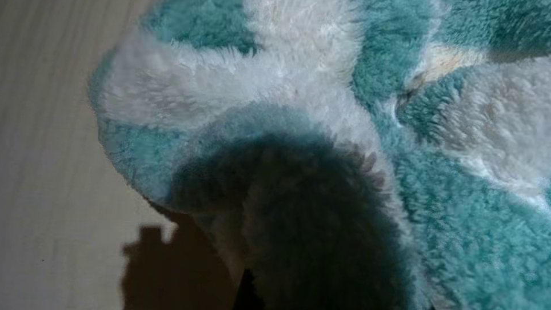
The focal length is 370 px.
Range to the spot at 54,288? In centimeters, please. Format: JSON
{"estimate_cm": 17}
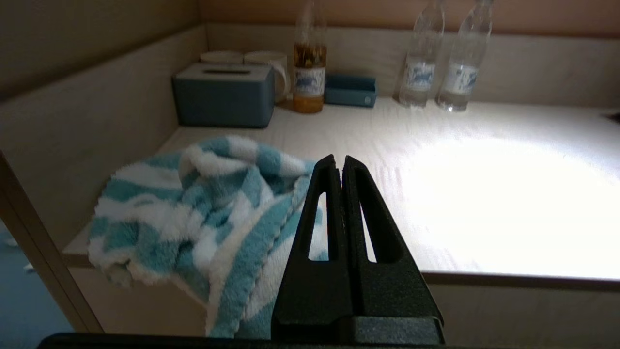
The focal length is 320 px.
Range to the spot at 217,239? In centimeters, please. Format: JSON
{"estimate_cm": 32}
